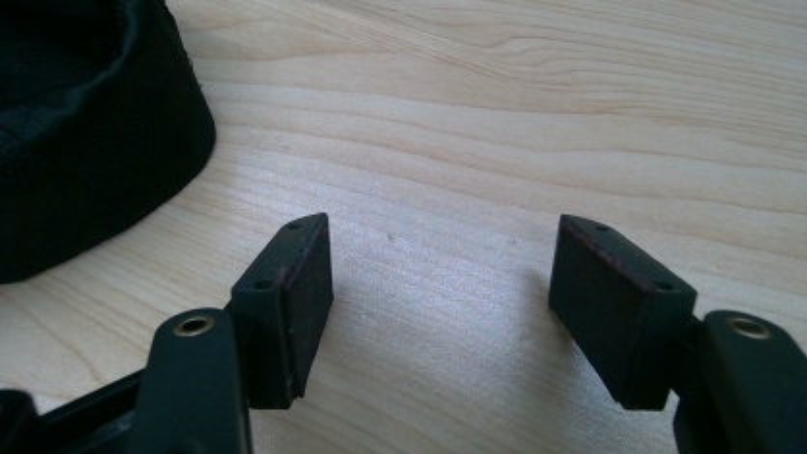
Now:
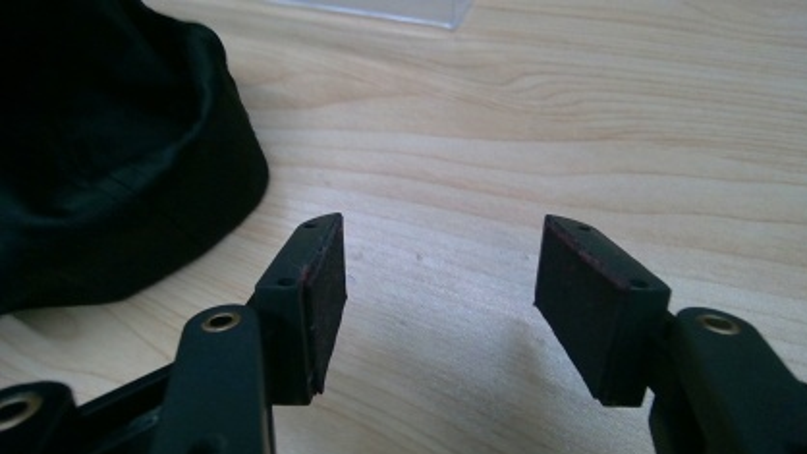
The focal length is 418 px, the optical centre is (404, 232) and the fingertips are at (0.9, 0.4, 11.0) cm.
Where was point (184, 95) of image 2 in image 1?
[109, 31]
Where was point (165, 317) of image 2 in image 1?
[77, 303]
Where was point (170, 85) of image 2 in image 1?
[88, 15]
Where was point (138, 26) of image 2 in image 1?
out of view
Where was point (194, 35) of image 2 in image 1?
out of view
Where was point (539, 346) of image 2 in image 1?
[527, 344]
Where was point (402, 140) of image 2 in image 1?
[375, 102]
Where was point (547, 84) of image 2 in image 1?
[538, 49]
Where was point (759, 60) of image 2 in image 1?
[761, 38]
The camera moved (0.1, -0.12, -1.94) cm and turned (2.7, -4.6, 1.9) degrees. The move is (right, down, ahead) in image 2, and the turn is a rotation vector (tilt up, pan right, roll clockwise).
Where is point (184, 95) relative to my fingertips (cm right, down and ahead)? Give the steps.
Same point in image 1: (109, 31)
Lens distortion: small
With the camera's turn undone = (109, 31) rotated by (-2.7, 4.6, -1.9) degrees = (156, 73)
Disparity in x = 156 - 184 = -28 px
Pixels from centre = 156 - 404 = -248 px
Depth = (focal length * move right - pixels from centre * move ahead) / disparity = (418 * 0.1 - (-248) * (-1.94)) / (-28) = (41.8 - 481.12) / (-28) = -439.32 / (-28) = 15.7 cm
Right of the camera = (x - centre x) * depth / focal length = (184 - 404) * 15.7 / 418 = -8.3 cm
Down from the camera = (y - centre y) * depth / focal length = (95 - 232) * 15.7 / 418 = -5.1 cm
Offset = (right, down, depth) - fingertips = (-8.3, -5.1, 15.7) - (0.9, 0.4, 11.0) = (-9.2, -5.5, 4.7) cm
Would the fingertips close on that exact spot? no
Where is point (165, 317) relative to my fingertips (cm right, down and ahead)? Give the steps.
Same point in image 1: (77, 303)
Lens distortion: small
With the camera's turn undone = (77, 303) rotated by (-2.7, 4.6, -1.9) degrees = (128, 329)
Disparity in x = 128 - 165 = -37 px
Pixels from centre = 128 - 404 = -276 px
Depth = (focal length * move right - pixels from centre * move ahead) / disparity = (418 * 0.1 - (-276) * (-1.94)) / (-37) = (41.8 - 535.44) / (-37) = -493.64 / (-37) = 13.3 cm
Right of the camera = (x - centre x) * depth / focal length = (165 - 404) * 13.3 / 418 = -7.6 cm
Down from the camera = (y - centre y) * depth / focal length = (317 - 232) * 13.3 / 418 = 2.7 cm
Offset = (right, down, depth) - fingertips = (-7.6, 2.7, 13.3) - (0.9, 0.4, 11.0) = (-8.5, 2.3, 2.3) cm
Would the fingertips close on that exact spot? no
